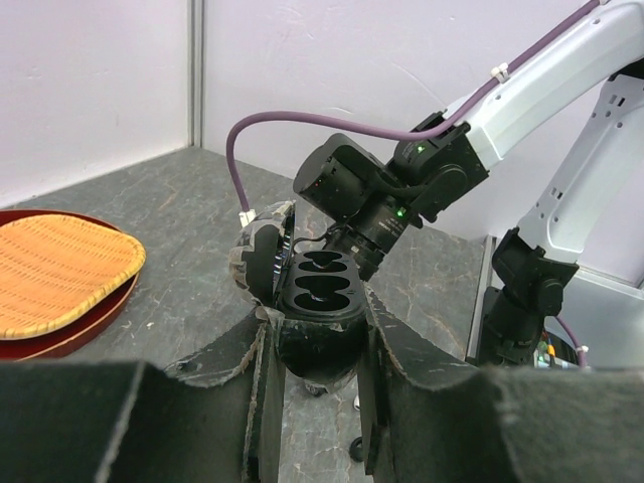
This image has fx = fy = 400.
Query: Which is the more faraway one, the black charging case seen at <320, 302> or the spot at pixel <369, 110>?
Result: That's the spot at pixel <369, 110>.
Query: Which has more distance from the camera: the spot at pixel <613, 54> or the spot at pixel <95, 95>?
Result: I'd go with the spot at pixel <95, 95>.
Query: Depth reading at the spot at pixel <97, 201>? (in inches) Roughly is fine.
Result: Depth: 26 in.
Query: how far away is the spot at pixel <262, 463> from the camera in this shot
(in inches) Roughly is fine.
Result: The depth is 3 in.
